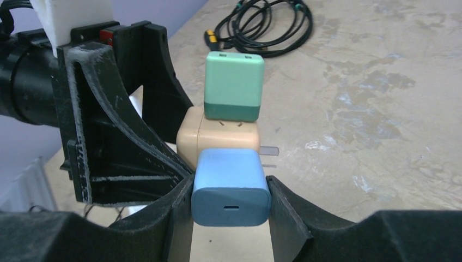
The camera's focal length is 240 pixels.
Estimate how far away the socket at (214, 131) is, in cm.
16.9
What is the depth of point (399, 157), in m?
0.28
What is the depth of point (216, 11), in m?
0.65
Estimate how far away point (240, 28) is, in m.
0.54
